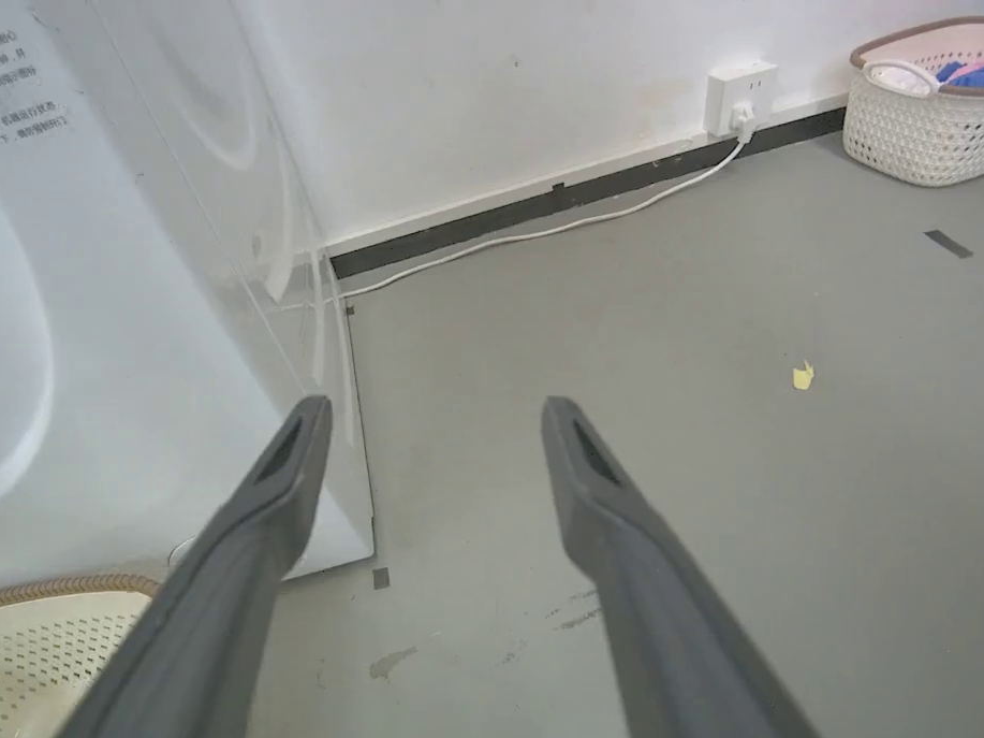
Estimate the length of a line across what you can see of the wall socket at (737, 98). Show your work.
True size ≈ 10.0 cm
Edge pixels: (707, 98), (773, 98)
Size in the image = 773 - 707 = 66 px
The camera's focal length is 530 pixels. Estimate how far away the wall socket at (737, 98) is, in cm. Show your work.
Depth = focal length * true size / size in the image = 530 * 10.0 / 66 = 80.3 cm
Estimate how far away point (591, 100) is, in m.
0.769
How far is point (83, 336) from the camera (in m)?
0.284
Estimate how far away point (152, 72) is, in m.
0.283
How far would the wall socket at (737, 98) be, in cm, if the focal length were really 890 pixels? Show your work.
Depth = focal length * true size / size in the image = 890 * 10.0 / 66 = 134.8 cm
